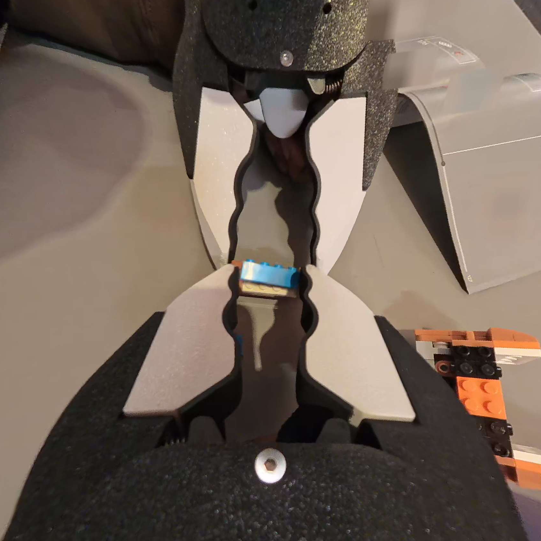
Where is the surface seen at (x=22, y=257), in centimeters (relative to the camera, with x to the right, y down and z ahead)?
(-16.1, -0.8, 16.9)

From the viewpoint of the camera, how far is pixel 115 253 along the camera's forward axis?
17.5cm

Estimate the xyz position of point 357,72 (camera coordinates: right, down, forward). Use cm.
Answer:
(3.9, -8.7, 12.0)

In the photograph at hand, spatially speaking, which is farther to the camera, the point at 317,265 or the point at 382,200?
the point at 382,200

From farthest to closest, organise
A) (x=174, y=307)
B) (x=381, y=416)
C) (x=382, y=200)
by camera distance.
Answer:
(x=382, y=200)
(x=174, y=307)
(x=381, y=416)

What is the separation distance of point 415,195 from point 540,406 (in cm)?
16.2

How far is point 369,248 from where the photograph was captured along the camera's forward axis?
0.622ft

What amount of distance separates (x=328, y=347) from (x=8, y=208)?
0.770ft

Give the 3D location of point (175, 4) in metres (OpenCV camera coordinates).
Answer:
(-0.066, -0.184, 0.192)

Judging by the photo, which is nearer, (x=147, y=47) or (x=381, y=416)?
(x=381, y=416)

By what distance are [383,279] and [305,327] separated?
0.322 feet

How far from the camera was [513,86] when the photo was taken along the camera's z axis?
0.671ft

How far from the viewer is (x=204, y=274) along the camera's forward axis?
0.173 metres

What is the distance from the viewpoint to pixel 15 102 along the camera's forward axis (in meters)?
0.220

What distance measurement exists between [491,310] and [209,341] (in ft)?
0.646

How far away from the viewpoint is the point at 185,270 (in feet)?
0.569

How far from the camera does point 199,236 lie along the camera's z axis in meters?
0.184

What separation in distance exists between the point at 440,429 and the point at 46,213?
244 millimetres

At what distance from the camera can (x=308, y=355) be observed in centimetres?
7.7

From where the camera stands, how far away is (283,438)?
138mm

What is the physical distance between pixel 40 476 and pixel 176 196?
0.177m

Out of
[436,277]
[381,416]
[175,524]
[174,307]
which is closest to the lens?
[175,524]

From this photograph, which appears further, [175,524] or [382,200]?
[382,200]
